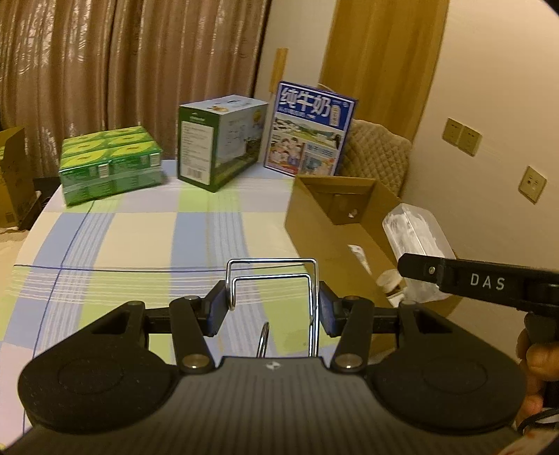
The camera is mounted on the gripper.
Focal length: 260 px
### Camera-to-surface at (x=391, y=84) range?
Roughly 78.8 cm.

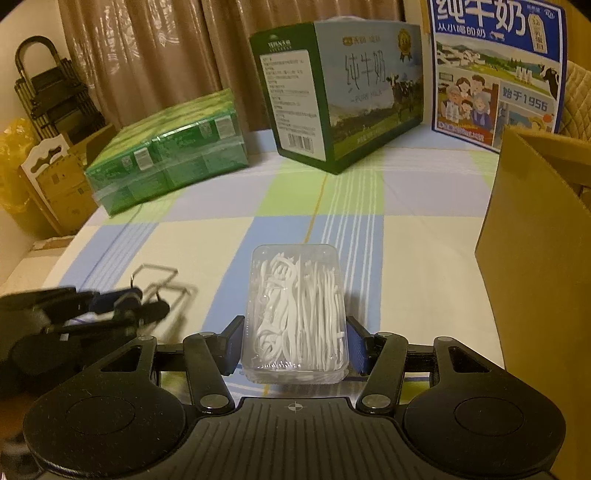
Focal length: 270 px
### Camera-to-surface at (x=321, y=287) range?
Roughly 14.3 cm.

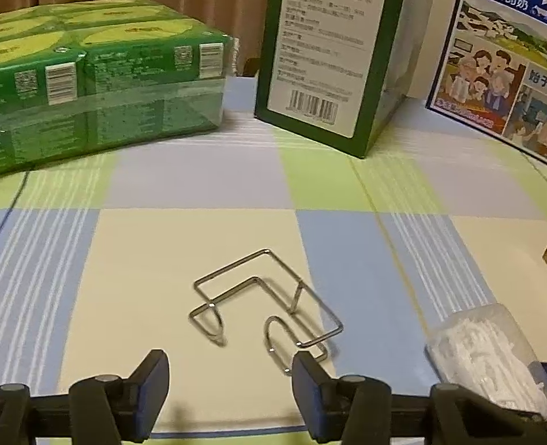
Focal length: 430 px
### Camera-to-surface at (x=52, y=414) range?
Roughly 8.5 cm.

